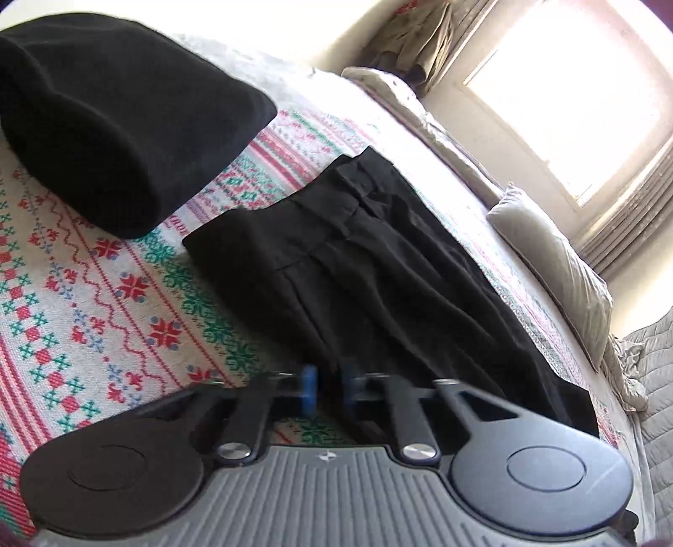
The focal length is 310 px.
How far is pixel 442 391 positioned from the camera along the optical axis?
0.282 ft

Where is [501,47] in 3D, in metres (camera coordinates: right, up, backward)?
(1.302, 1.808, -1.558)

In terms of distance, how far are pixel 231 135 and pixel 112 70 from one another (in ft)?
0.354

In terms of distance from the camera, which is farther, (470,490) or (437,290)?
(437,290)

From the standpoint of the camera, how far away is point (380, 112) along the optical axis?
0.852 metres

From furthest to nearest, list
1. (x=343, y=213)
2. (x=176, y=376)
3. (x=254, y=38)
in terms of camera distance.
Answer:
(x=254, y=38) > (x=343, y=213) > (x=176, y=376)

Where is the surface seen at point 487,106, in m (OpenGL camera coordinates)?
(1.162, 1.325, -1.793)

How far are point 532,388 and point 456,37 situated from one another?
7.742ft

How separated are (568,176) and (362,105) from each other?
2.093 meters

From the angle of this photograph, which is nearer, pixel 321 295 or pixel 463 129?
pixel 321 295

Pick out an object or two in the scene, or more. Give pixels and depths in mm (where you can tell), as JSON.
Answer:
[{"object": "black pants", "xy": [390, 269], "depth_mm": 226}, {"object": "bright window", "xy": [589, 97]}, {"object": "pillow", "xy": [555, 269], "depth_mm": 750}, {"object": "patterned blanket", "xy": [84, 303], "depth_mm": 108}]

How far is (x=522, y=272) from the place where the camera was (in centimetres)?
68.1

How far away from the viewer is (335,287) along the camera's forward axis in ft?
0.652

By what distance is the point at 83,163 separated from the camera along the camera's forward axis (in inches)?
4.62

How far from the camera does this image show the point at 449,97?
186.6cm

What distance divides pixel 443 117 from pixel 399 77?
1.484 ft

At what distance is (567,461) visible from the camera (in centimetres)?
4.5

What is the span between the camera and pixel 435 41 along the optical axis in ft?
4.881
